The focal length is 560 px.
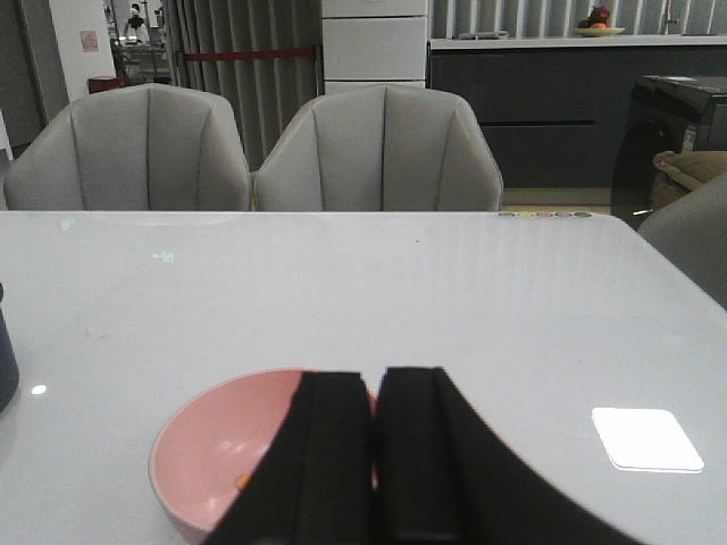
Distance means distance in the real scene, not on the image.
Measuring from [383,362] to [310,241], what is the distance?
0.322m

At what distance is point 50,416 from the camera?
0.430m

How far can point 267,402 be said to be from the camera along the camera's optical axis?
385mm

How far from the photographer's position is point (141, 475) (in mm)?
372

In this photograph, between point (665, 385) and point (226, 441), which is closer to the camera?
point (226, 441)

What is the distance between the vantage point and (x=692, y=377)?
463 millimetres

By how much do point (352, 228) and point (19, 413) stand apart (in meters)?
0.488

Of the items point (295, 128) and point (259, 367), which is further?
point (295, 128)

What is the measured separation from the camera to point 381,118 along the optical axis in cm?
116.4

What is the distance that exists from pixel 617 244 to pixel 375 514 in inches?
29.45

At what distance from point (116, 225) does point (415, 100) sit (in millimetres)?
625

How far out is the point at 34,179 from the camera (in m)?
1.106

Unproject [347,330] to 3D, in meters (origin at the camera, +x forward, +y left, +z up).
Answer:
(0.542, 0.013, -0.069)

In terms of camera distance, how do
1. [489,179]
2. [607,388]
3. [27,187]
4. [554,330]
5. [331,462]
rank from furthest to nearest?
[27,187] > [489,179] > [554,330] > [607,388] > [331,462]

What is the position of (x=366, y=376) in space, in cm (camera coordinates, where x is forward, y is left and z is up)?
(47.0, -0.5, -9.8)

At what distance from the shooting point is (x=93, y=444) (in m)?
0.400

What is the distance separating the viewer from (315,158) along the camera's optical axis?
1142mm

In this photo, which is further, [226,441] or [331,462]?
[226,441]

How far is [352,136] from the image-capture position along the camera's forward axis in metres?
1.152

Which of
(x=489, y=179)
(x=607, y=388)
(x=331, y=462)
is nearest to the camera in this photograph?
(x=331, y=462)

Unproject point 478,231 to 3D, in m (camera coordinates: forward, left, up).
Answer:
(0.802, -0.170, 0.041)

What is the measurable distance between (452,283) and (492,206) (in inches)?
16.80

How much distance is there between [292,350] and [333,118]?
73.7cm
